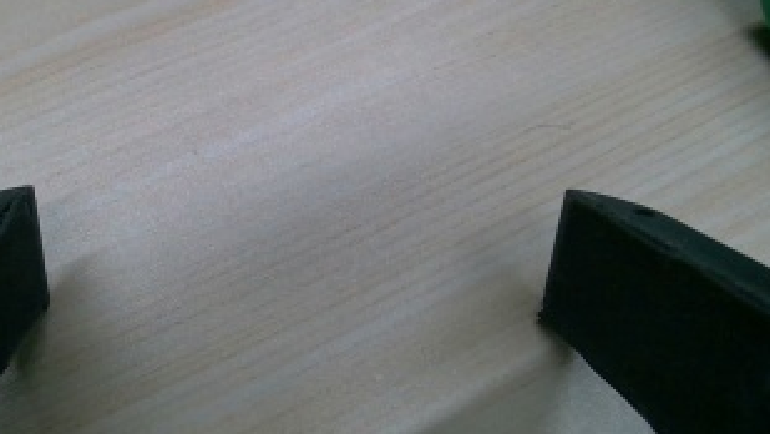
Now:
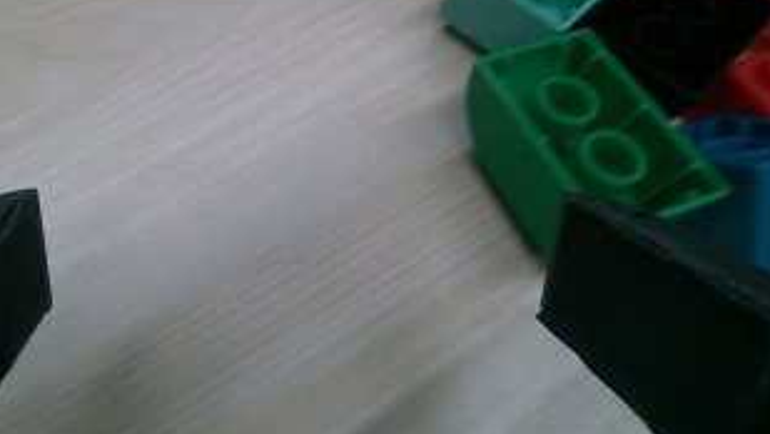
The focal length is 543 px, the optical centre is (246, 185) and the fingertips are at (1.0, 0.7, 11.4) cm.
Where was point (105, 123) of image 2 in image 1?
out of view
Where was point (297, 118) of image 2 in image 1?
out of view
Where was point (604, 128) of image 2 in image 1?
out of view
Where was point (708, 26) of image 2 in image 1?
out of view
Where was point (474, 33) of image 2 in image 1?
out of view
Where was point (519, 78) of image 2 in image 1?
out of view
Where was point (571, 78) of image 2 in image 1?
out of view
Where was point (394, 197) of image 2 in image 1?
[665, 70]
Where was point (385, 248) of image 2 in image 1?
[662, 120]
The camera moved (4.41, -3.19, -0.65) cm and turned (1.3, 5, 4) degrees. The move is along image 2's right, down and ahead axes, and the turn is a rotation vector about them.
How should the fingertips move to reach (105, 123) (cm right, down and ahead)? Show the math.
Match in image 1: out of view, so can't triangulate
Depth ≈ 14.2 cm
Right of the camera = (x − centre x) × depth ÷ focal length = (105 − 246) × 14.2 ÷ 543 = -3.7 cm
Down from the camera = (y − centre y) × depth ÷ focal length = (123 − 185) × 14.2 ÷ 543 = -1.6 cm
Offset = (right, down, depth) − fingertips = (-3.7, -1.6, 14.2) − (1.0, 0.7, 11.4) = (-4.7, -2.3, 2.8) cm
Is that point where the fingertips would close? no
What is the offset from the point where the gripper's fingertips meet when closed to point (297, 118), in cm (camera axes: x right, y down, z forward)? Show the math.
Match in image 1: out of view, so can't triangulate
Depth ≈ 14.5 cm
Right of the camera = (x − centre x) × depth ÷ focal length = (297 − 246) × 14.5 ÷ 543 = 1.4 cm
Down from the camera = (y − centre y) × depth ÷ focal length = (118 − 185) × 14.5 ÷ 543 = -1.8 cm
Offset = (right, down, depth) − fingertips = (1.4, -1.8, 14.5) − (1.0, 0.7, 11.4) = (0.4, -2.5, 3.1) cm
Is that point where the fingertips would close? no
